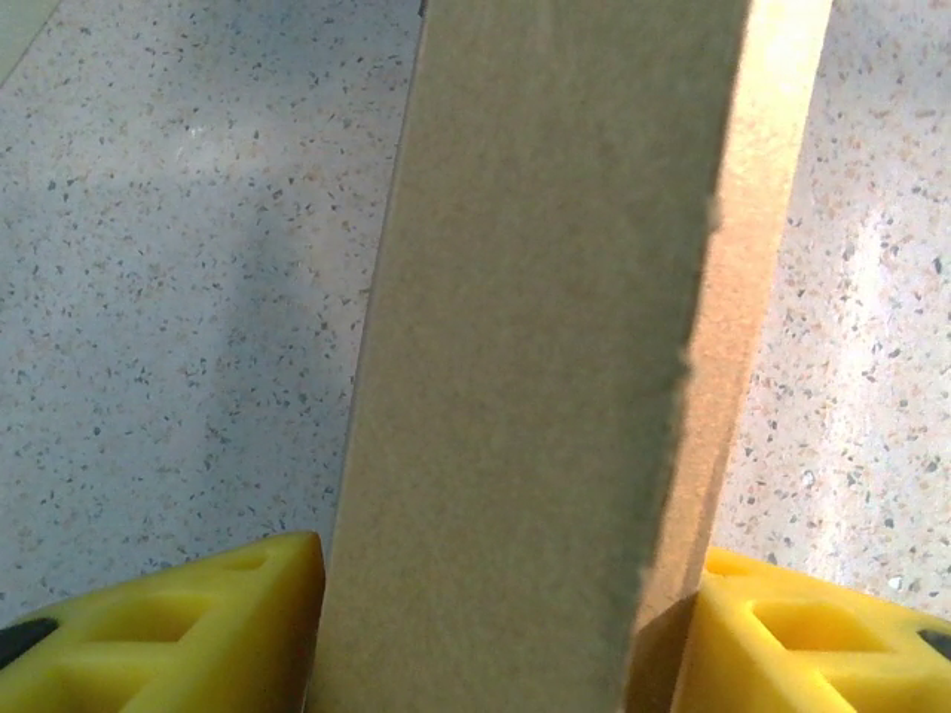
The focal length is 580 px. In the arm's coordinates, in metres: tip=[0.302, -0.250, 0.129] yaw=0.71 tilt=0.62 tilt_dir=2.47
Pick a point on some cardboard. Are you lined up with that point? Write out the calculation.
Cardboard: pixel (783, 30)
Spot straight below the gripper: (483, 568)
Offset right in the image ≈ 0.037 m
Offset up in the image ≈ 0.063 m
Image right, in the arm's axes = (cos(yaw), sin(yaw)) = (cos(0.71), sin(0.71)) = (0.758, 0.652)
Image up, in the arm's axes = (-sin(yaw), cos(yaw)) = (-0.652, 0.758)
Move = offset right * image right + offset up * image up = 0.037 * (0.758, 0.652) + 0.063 * (-0.652, 0.758) = (-0.013, 0.072) m
New position = tip + move = (0.302, -0.250) + (-0.013, 0.072) = (0.289, -0.178) m
Length of the move = sqrt((-0.013)^2 + 0.072^2) = 0.073 m
Lined up (within 0.02 m)? 0.073 >= 0.02, so no
